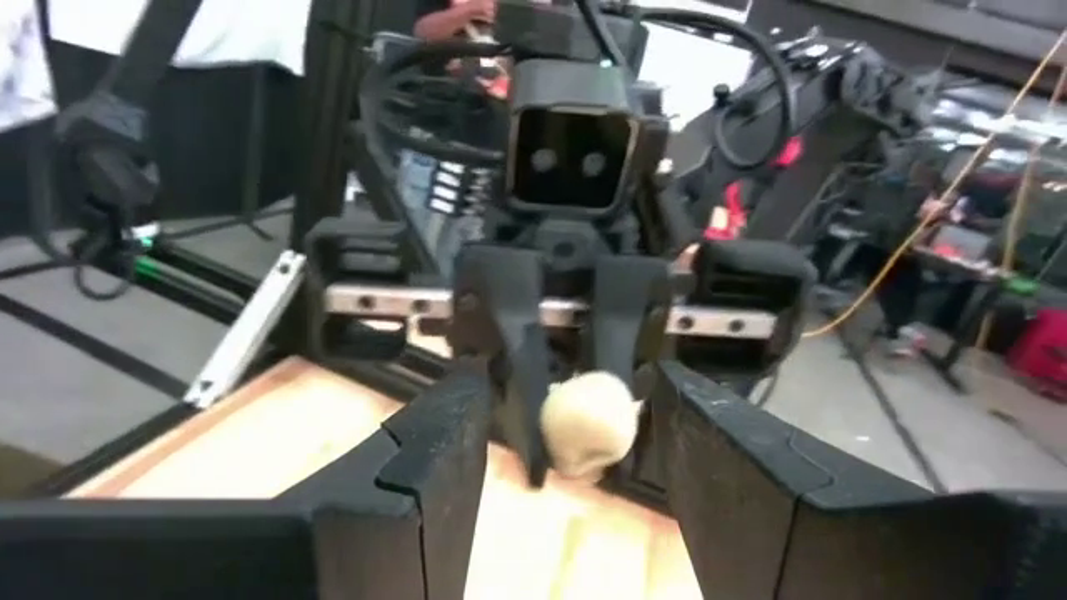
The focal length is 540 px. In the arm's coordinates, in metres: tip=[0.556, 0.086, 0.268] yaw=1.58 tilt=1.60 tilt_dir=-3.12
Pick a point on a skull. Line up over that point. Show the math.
Skull: at (587, 419)
Where the gripper would land: below the picture
Gap right in the picture ≈ 0.007 m
Gap up in the picture ≈ 0.013 m
Picture right, in the arm's axes = (cos(yaw), sin(yaw)) = (cos(1.58), sin(1.58)) = (-0.009, 1.000)
Picture up, in the arm's axes = (-sin(yaw), cos(yaw)) = (-1.000, -0.009)
Move = gap right × picture right + gap up × picture up = 0.007 × (-0.009, 1.000) + 0.013 × (-1.000, -0.009) = (-0.013, 0.007) m
Target = tip + move = (0.556, 0.086) + (-0.013, 0.007) = (0.543, 0.093) m
Distance to move = √((-0.013)² + 0.007²) = 0.015 m
Already lined up (within 0.02 m)? 0.015 < 0.02, so yes
